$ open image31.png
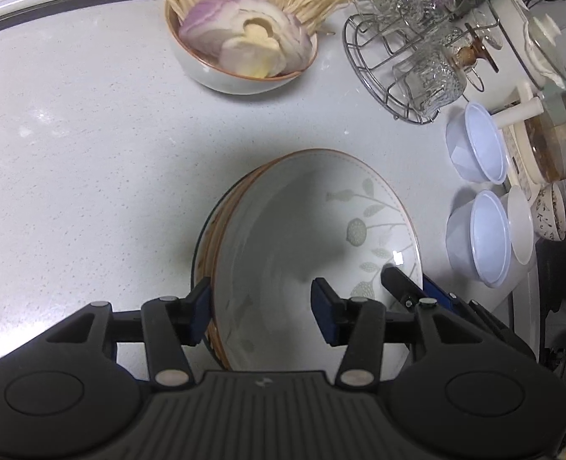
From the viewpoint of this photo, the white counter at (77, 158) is 18.8cm away.
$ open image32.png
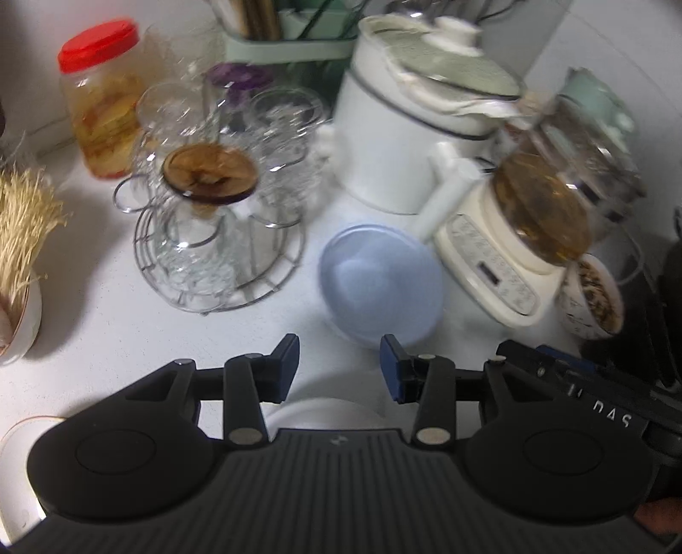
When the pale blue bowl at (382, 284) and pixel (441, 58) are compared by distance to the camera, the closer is pixel (441, 58).
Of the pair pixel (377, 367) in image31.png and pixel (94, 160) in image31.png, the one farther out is pixel (94, 160) in image31.png.
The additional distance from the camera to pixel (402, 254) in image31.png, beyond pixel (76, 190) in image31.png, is 6.5cm.
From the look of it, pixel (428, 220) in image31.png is 33.7cm from the camera.
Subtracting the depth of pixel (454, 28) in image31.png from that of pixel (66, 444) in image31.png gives -19.8cm.
